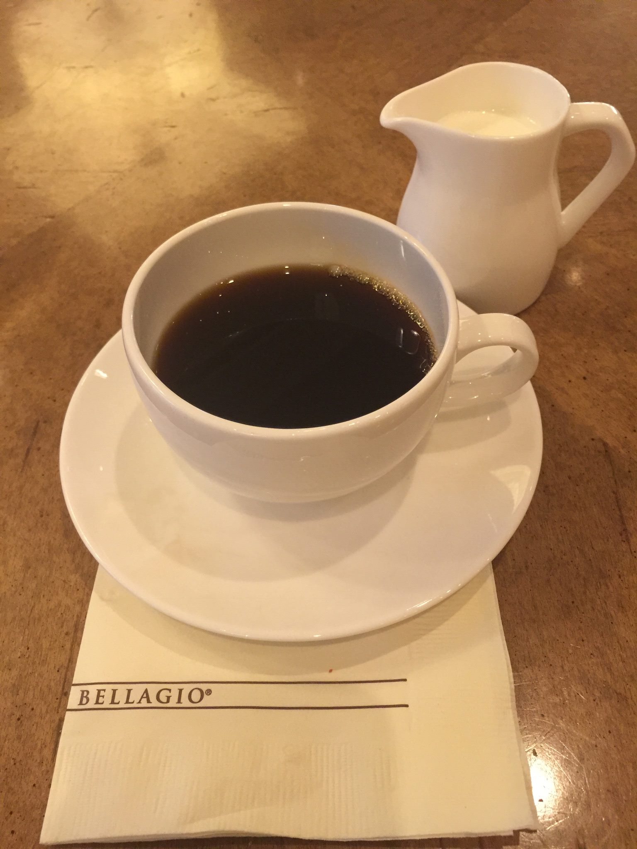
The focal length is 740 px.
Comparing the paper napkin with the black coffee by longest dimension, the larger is the paper napkin.
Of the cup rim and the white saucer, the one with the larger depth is the white saucer.
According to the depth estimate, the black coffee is 10 inches from the camera.
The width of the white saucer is 5 inches.
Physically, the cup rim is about 4 inches in length.
